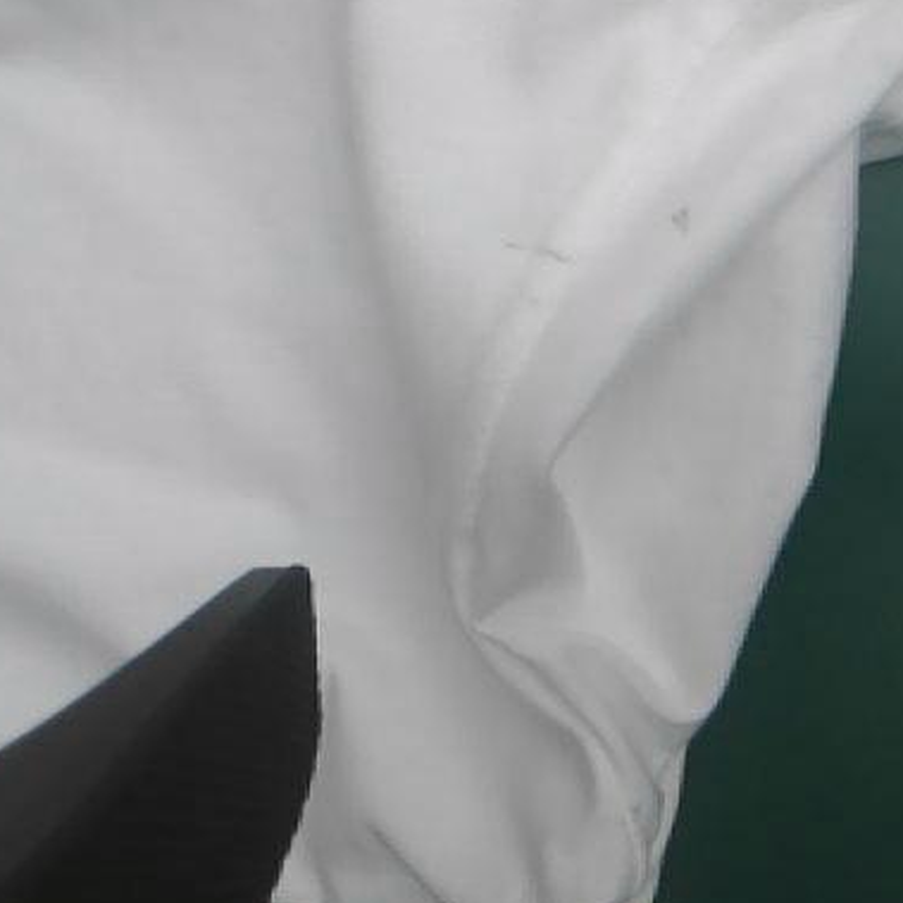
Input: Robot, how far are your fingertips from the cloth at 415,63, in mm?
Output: Around 116 mm, I'd say.
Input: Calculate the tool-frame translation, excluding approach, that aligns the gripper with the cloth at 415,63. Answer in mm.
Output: The gripper should go 35 mm to the left and 48 mm up.
